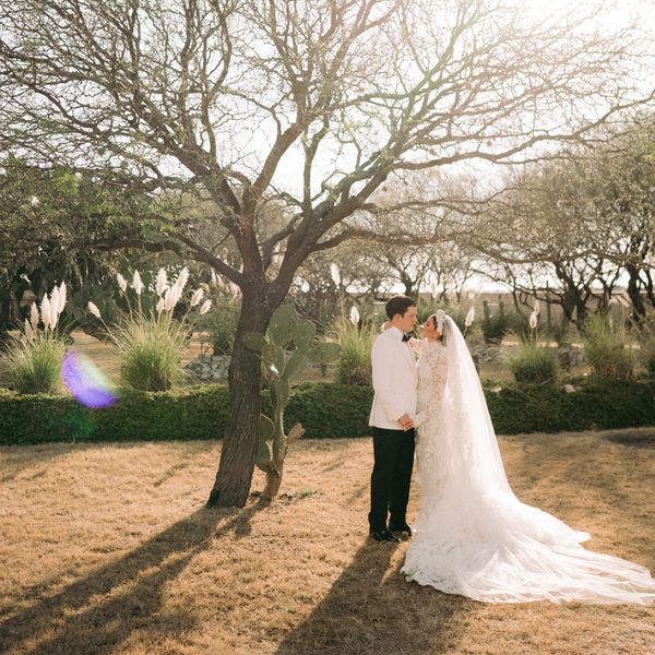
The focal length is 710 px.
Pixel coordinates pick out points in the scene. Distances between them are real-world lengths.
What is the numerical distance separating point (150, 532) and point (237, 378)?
153 cm

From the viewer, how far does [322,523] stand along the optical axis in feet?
20.1

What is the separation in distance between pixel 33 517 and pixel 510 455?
5474 mm

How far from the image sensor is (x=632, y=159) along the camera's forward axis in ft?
20.2

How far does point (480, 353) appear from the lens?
60.9ft

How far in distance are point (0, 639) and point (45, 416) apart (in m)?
5.89

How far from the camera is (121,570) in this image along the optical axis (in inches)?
196

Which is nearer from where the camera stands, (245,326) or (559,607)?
(559,607)

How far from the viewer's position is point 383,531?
5.64 meters

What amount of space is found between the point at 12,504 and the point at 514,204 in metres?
5.49

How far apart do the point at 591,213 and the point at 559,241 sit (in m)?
1.49

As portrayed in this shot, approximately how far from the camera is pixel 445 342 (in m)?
5.64

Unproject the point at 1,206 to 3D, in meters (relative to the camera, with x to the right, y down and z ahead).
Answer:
(-2.39, -0.88, 5.19)

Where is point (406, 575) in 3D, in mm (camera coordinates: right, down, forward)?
(537, 1685, 4809)

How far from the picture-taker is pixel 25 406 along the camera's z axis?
31.0 ft

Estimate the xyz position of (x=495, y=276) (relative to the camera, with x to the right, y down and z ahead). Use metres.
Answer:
(5.26, -1.59, 22.23)

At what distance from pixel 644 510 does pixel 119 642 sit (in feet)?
15.9

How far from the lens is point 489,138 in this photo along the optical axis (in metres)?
6.20

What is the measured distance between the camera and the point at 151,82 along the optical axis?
5.07m

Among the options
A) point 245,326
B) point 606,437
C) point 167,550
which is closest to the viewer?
point 167,550

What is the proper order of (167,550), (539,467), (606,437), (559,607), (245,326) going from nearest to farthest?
(559,607)
(167,550)
(245,326)
(539,467)
(606,437)

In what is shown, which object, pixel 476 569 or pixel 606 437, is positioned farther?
pixel 606 437

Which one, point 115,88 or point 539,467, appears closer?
point 115,88
